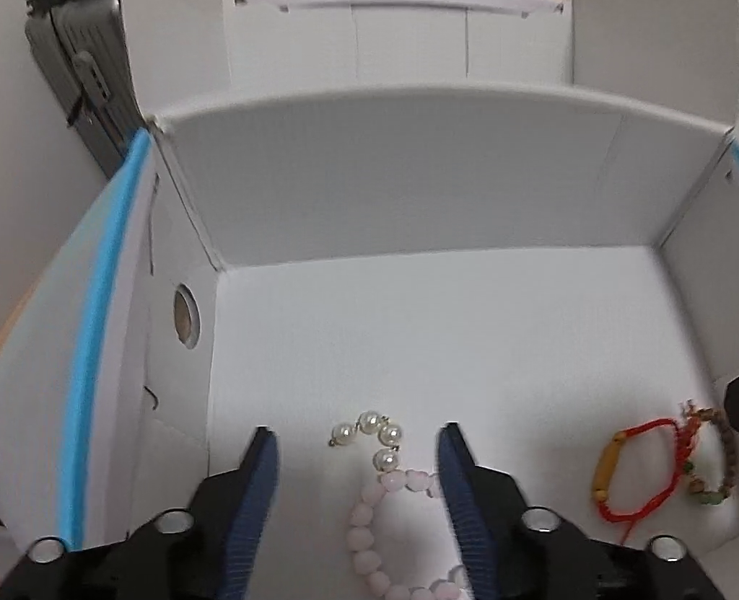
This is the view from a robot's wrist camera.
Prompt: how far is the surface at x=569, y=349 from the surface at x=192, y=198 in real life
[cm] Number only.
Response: 23.3

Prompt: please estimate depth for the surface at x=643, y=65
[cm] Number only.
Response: 27.6

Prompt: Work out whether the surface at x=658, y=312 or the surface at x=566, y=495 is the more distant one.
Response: surface at x=658, y=312

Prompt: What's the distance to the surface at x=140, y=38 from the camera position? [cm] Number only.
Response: 16.8

